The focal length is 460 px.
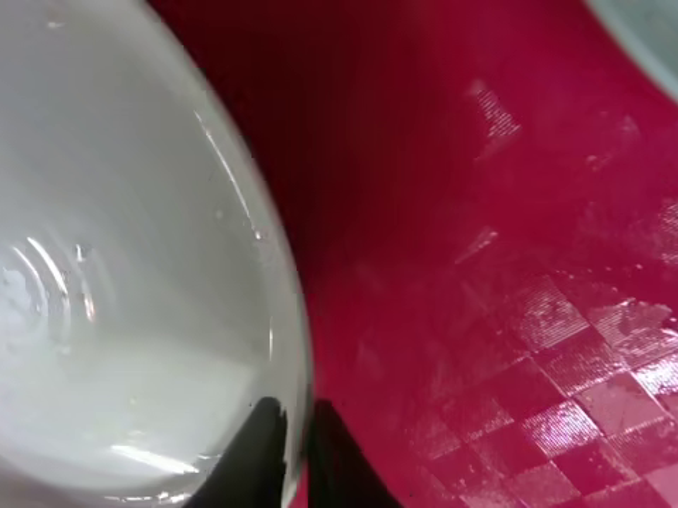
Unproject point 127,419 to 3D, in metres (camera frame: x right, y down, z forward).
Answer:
(-0.058, 0.046, 0.120)

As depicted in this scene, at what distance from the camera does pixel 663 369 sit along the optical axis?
9.6 cm

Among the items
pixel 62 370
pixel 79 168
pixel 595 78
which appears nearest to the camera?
pixel 595 78

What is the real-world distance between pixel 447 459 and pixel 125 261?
9.3 centimetres

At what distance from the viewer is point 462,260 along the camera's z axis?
0.314 feet

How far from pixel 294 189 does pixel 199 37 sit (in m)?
0.036

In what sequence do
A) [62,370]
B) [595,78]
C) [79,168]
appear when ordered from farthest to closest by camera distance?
[62,370] → [79,168] → [595,78]

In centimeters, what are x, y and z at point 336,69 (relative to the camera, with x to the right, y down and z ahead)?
(-0.1, -3.5, 8.6)

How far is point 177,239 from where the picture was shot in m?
0.101

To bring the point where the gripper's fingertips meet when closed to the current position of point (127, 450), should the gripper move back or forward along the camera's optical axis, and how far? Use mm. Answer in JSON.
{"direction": "forward", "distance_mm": 29}

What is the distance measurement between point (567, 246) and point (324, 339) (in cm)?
5.5

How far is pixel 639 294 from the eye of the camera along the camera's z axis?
0.301 feet

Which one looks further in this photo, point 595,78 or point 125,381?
point 125,381

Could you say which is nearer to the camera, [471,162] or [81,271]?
[471,162]

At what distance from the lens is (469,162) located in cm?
8.8

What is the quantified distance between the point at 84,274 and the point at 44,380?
0.133 feet

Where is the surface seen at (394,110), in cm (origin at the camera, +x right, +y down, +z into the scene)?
(1.0, -2.7, 8.7)

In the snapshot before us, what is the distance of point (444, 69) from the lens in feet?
0.272

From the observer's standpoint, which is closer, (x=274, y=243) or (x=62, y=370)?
(x=274, y=243)

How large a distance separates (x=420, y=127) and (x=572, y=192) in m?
0.030

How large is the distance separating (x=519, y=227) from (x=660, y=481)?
0.218ft

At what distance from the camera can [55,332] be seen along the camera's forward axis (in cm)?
11.9

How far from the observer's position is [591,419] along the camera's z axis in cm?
10.4

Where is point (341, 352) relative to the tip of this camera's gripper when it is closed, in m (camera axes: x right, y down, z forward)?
(0.010, -0.011, 0.016)

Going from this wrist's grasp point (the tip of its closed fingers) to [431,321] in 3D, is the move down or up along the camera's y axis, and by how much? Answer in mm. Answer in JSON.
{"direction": "up", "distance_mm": 20}

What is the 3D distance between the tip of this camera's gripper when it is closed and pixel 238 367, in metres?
0.021

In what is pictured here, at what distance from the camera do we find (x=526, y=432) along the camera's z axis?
10.8 centimetres
